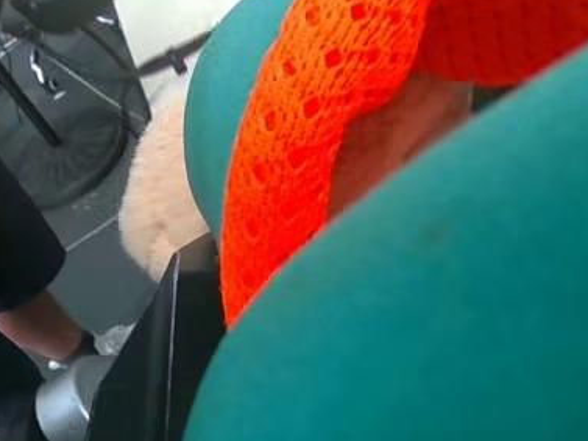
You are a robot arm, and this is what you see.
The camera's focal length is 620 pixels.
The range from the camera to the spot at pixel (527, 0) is 6.6 centimetres.
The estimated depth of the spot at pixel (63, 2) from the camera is 32.2 centimetres.
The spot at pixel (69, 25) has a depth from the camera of 33.8 centimetres.
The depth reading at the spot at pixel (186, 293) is 6.6 centimetres.
